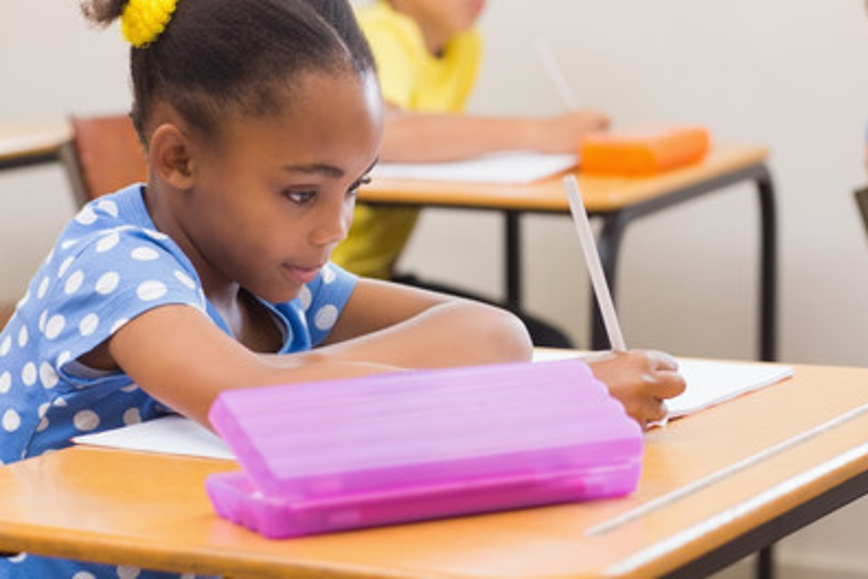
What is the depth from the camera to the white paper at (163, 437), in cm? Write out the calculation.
Edge pixels: (74, 438), (233, 454)
Physical size across the line of sight: about 10.6 cm
Apparent size = sqrt((233 - 74)^2 + (454 - 438)^2) = 160 px
Focal length: about 1950 px
Distance from the camera = focal length * physical size / apparent size = 1950 * 10.6 / 160 = 129.2 cm
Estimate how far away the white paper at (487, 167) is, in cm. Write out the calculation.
Edge pixels: (373, 168), (574, 167)
Physical size across the line of sight: about 28.6 cm
Apparent size = sqrt((574 - 373)^2 + (168 - 167)^2) = 201 px
Distance from the camera = focal length * physical size / apparent size = 1950 * 28.6 / 201 = 277.5 cm
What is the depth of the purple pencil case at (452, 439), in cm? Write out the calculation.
Edge pixels: (205, 480), (644, 436)
Physical size across the line of sight: about 24.0 cm
Apparent size = sqrt((644 - 205)^2 + (480 - 436)^2) = 441 px
Distance from the camera = focal length * physical size / apparent size = 1950 * 24.0 / 441 = 106.1 cm
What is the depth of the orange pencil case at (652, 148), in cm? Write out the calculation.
Edge pixels: (578, 159), (710, 147)
Physical size across the line of sight: about 18.7 cm
Apparent size = sqrt((710 - 578)^2 + (159 - 147)^2) = 133 px
Distance from the camera = focal length * physical size / apparent size = 1950 * 18.7 / 133 = 274.2 cm
